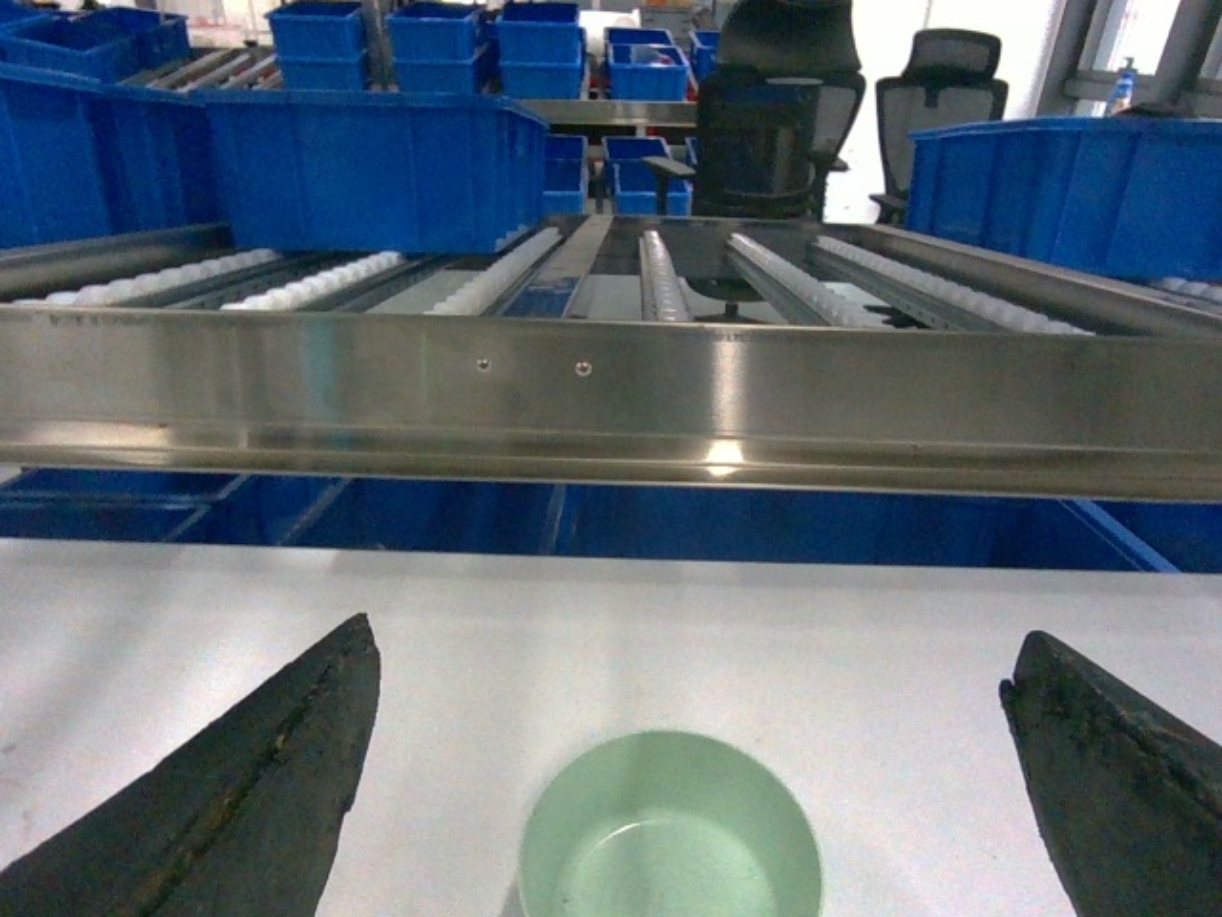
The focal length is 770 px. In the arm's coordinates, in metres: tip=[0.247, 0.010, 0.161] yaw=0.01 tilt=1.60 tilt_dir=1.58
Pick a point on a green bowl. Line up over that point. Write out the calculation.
Green bowl: at (663, 822)
Where the gripper would land: below the picture
Error right in the picture ≈ 0.011 m
Error up in the picture ≈ 0.156 m
Picture right, in the arm's axes = (cos(yaw), sin(yaw)) = (cos(0.01), sin(0.01)) = (1.000, 0.010)
Picture up, in the arm's axes = (-sin(yaw), cos(yaw)) = (-0.010, 1.000)
Move = error right × picture right + error up × picture up = 0.011 × (1.000, 0.010) + 0.156 × (-0.010, 1.000) = (0.009, 0.156) m
New position = tip + move = (0.247, 0.010) + (0.009, 0.156) = (0.256, 0.166) m
Length of the move = √(0.009² + 0.156²) = 0.156 m
Already lined up (within 0.02 m)? 0.156 ≥ 0.02, so no
